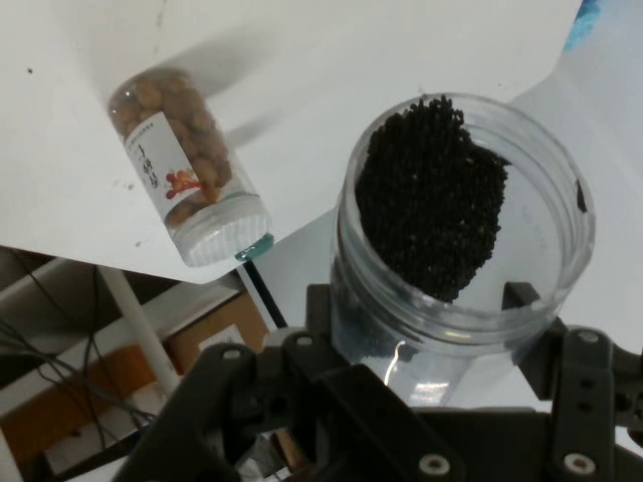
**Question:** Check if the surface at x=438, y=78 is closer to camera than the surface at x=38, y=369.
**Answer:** Yes

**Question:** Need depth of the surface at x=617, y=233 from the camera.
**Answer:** About 1003 millimeters

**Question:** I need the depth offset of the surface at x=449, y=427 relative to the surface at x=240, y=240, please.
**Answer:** About -297 millimeters

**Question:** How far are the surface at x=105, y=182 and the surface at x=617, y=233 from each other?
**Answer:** About 829 millimeters

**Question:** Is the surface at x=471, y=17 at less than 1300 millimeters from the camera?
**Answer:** Yes

